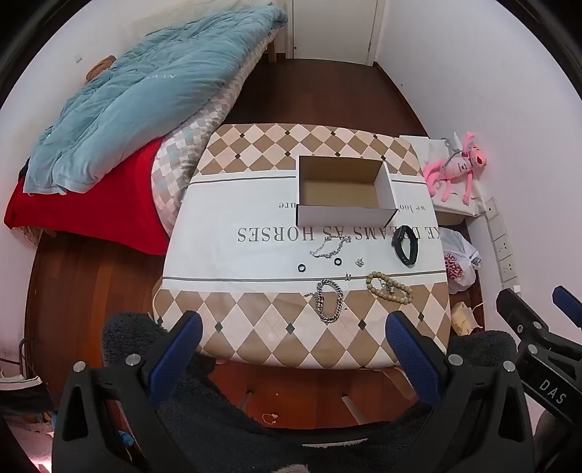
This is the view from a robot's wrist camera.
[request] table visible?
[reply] Yes
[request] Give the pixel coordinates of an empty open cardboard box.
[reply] (345,189)
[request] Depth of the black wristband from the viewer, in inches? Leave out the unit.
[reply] 16.1
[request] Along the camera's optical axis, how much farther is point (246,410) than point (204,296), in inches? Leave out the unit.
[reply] 10.4
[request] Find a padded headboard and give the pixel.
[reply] Padded headboard not found
